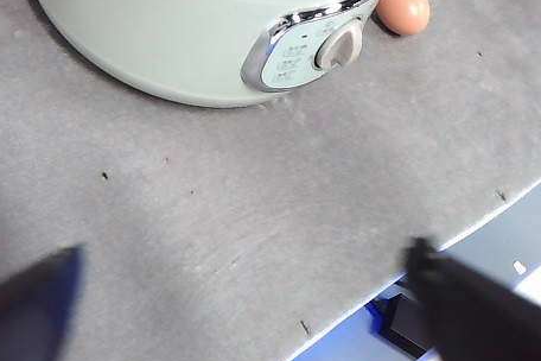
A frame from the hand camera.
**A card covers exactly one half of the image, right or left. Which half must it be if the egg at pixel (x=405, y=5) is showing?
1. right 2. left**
2

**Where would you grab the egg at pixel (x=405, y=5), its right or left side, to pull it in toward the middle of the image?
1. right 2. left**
2

